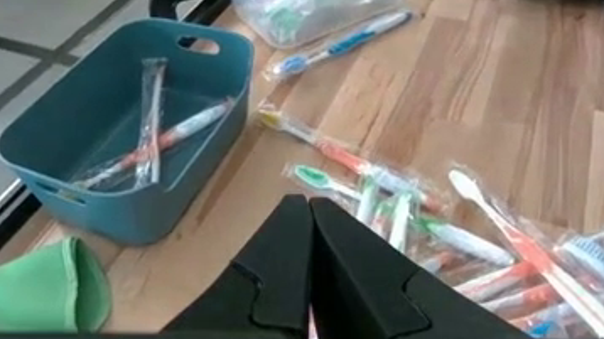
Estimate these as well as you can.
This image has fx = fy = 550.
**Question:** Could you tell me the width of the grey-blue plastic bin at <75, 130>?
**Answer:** 21.7 cm.

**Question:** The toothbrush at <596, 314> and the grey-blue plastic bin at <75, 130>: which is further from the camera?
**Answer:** The grey-blue plastic bin.

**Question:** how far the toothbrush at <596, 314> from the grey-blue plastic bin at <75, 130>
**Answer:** 41.0 cm.

